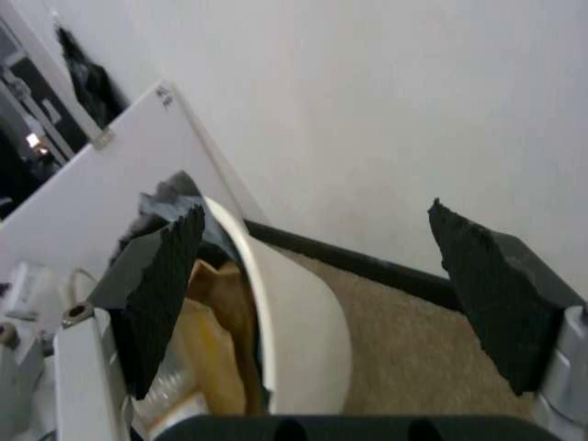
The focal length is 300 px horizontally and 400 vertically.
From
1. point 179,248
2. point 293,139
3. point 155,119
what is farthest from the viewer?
point 155,119

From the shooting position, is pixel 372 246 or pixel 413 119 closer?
pixel 413 119

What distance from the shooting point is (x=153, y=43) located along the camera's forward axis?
2.179ft

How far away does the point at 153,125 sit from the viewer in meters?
0.708

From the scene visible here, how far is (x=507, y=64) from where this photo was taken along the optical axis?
271 millimetres

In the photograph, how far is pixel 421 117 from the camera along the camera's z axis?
35.7cm

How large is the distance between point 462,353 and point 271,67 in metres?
0.452

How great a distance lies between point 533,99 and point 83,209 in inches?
29.29

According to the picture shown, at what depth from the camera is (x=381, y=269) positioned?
59.7 cm

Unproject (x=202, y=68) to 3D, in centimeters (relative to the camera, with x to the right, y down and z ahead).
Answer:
(-18.3, -23.0, 59.9)

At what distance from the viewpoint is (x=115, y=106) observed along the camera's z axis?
1.033 metres

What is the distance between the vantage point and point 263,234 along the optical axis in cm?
87.3

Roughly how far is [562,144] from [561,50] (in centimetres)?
7.1

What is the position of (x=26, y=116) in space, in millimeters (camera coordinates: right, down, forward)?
(-1655, -489, 1854)

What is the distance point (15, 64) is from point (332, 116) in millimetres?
2260

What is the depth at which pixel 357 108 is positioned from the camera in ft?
1.350

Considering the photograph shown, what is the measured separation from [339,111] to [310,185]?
177mm

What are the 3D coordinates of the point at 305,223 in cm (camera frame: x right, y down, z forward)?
(2.8, 0.3, 70.0)

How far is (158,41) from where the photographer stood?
643mm

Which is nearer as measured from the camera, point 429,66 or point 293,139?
point 429,66

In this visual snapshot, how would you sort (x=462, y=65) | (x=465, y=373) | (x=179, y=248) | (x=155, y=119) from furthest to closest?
(x=155, y=119) > (x=465, y=373) > (x=462, y=65) > (x=179, y=248)

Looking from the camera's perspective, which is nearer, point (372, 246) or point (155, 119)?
point (372, 246)

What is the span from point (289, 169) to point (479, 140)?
1.166ft
